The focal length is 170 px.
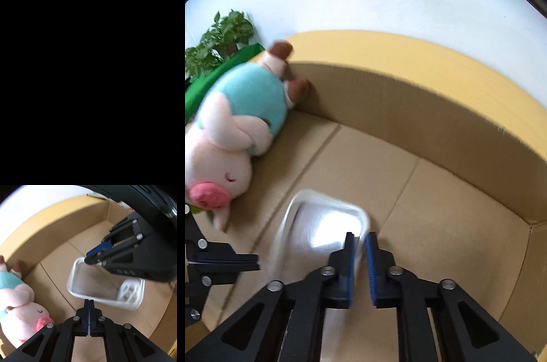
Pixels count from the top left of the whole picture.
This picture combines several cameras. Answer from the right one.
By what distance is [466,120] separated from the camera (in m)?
0.11

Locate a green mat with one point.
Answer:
(193, 86)

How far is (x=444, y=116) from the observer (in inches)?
4.66

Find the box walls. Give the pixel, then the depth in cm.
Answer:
(444, 111), 11.6 cm

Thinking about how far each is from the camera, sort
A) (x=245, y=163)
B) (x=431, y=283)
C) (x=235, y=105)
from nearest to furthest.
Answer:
(x=431, y=283) → (x=235, y=105) → (x=245, y=163)

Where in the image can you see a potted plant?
(221, 31)

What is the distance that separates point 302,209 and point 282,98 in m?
0.12

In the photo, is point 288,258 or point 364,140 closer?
point 288,258

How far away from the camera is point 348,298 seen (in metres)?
0.06

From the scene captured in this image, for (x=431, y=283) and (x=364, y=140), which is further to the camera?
(x=364, y=140)

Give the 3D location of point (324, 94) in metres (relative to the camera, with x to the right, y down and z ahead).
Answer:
(-0.044, -0.095, 0.166)

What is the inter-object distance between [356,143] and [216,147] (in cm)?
14.5

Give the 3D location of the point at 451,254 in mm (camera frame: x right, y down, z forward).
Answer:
(81, 67, 133)

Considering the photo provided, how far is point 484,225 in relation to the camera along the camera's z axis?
14.1 cm

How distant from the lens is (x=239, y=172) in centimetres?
13.5

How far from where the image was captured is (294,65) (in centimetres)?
14.1

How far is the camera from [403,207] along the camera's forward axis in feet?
0.50

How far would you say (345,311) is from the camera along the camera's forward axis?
116mm

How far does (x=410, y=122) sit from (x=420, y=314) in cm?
14.3

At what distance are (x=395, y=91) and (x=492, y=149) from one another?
9.5 centimetres
